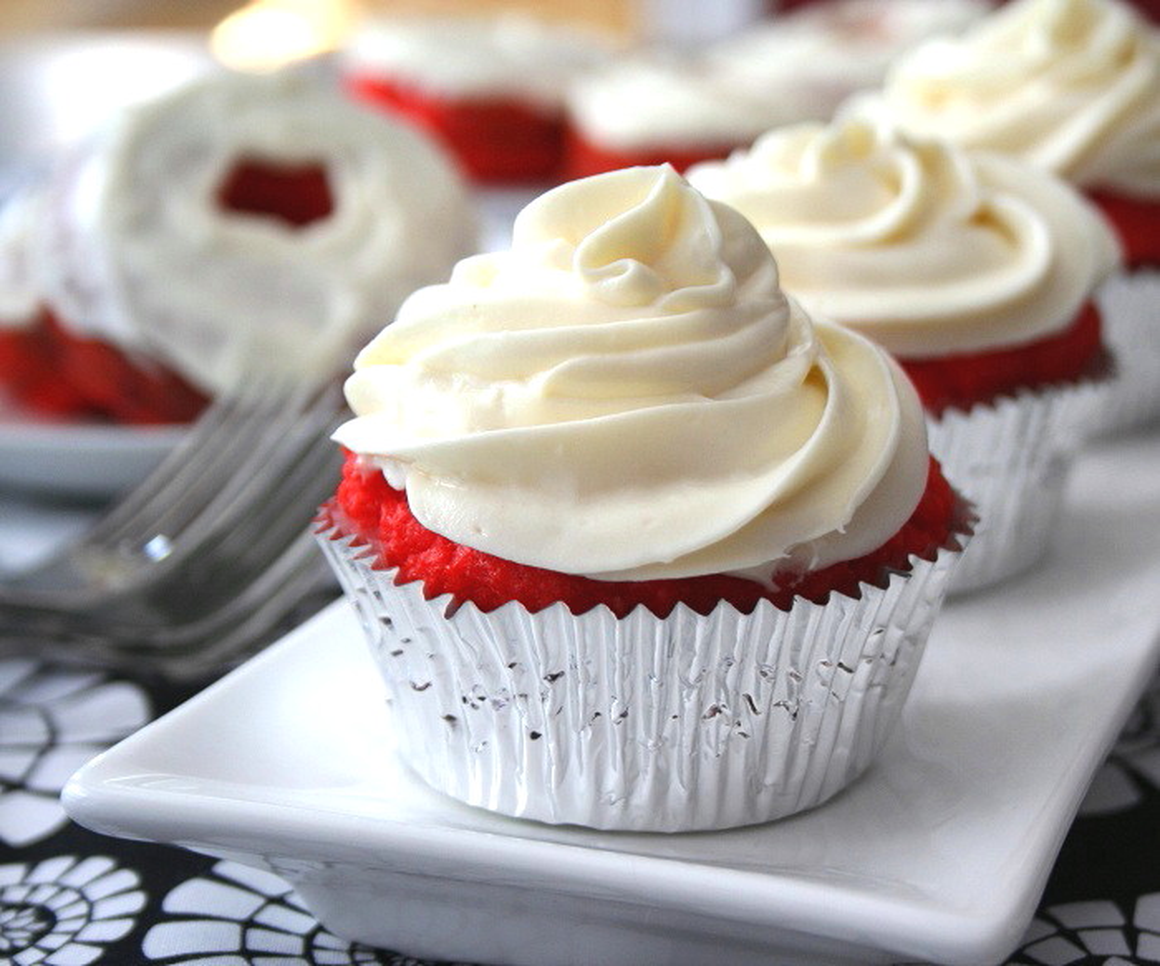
Input: The white frosting swirl @ (638, 396) — how wide is it in reality?
A) 1.1 in
B) 2.5 in
C) 0.2 in
D) 0.5 in
Output: B)
Input: Quick one: the fork tine @ (262, 473) or the pleated cupcake wrapper @ (643, 698), which is farther out from the camera?
A) the pleated cupcake wrapper
B) the fork tine
Output: B)
Input: Tell me how far into the scene the red cake crumb @ (584, 594) sits, measured from the camera.
A) 10.3 in
B) 28.0 in
C) 46.2 in
D) 17.0 in
Output: A)
Input: How much does the red cake crumb @ (584, 594) measure along its longest side?
A) 4.2 in
B) 2.6 in
C) 1.0 in
D) 1.7 in
Output: B)
